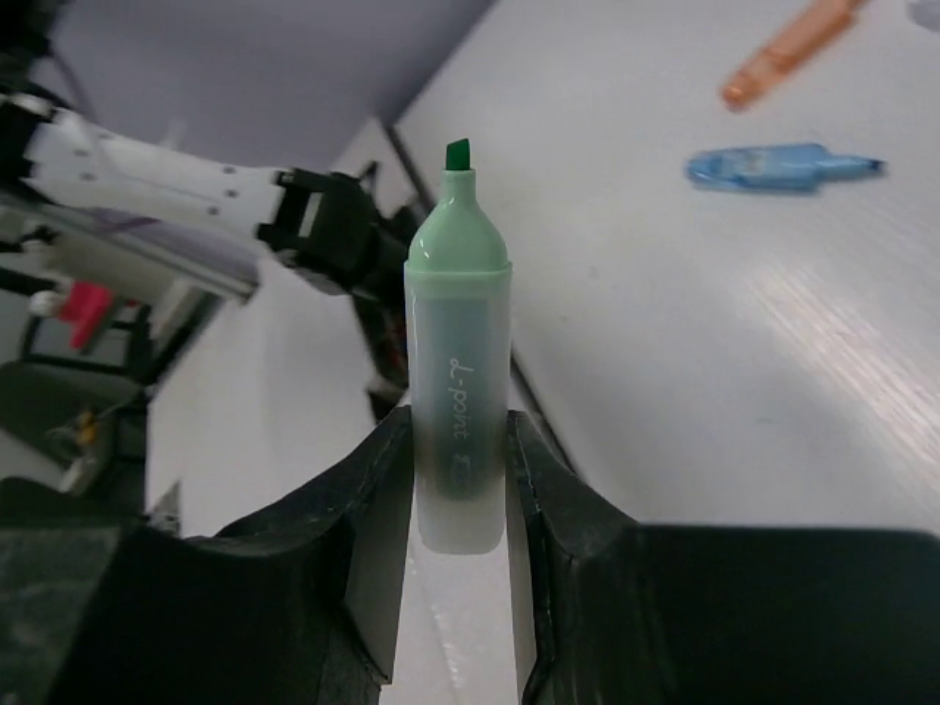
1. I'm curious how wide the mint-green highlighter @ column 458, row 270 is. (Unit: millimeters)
24
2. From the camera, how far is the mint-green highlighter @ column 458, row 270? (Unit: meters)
0.126
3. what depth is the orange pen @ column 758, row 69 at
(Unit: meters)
0.375
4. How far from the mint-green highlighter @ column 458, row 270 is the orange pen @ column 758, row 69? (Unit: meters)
0.353
